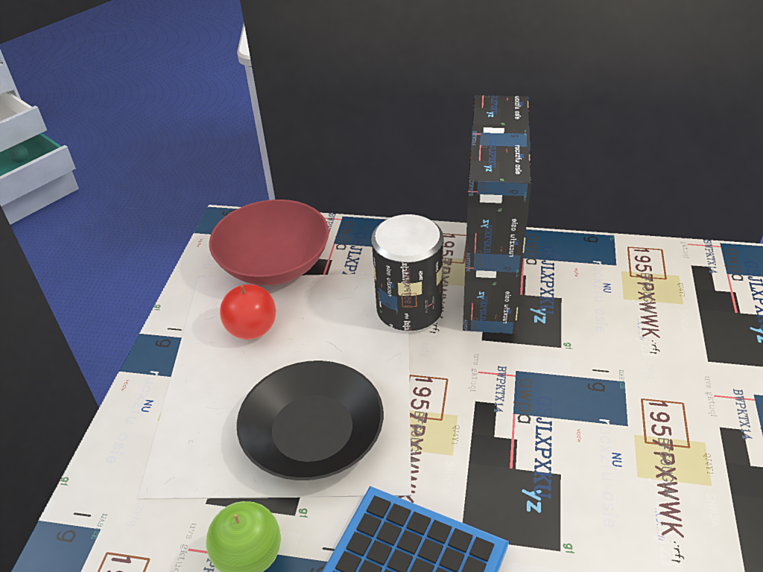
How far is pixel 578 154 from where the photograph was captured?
1184mm

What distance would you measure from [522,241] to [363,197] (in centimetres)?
60.7

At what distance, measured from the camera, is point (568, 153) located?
118.5 centimetres

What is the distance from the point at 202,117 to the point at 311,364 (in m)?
1.887

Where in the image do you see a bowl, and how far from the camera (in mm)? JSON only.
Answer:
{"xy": [269, 241], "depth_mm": 952}

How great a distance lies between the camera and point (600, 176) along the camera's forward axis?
120.4cm

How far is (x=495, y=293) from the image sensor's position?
0.792 m

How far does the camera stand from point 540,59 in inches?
42.88

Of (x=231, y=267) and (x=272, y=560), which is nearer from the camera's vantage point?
(x=272, y=560)

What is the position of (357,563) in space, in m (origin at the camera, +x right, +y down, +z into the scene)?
(-0.020, 0.228, 0.629)

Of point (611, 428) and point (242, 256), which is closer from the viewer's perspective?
point (611, 428)

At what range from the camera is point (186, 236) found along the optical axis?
204.7cm

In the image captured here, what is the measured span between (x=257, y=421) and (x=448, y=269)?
0.982 feet

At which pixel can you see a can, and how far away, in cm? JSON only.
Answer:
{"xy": [408, 272], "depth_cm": 77.2}

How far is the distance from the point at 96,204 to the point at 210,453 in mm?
1620

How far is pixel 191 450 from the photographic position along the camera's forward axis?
29.05 inches

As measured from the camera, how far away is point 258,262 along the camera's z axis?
0.926m

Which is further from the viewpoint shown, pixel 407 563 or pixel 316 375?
pixel 316 375

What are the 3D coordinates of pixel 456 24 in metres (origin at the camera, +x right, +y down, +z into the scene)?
(0.105, -0.366, 1.075)
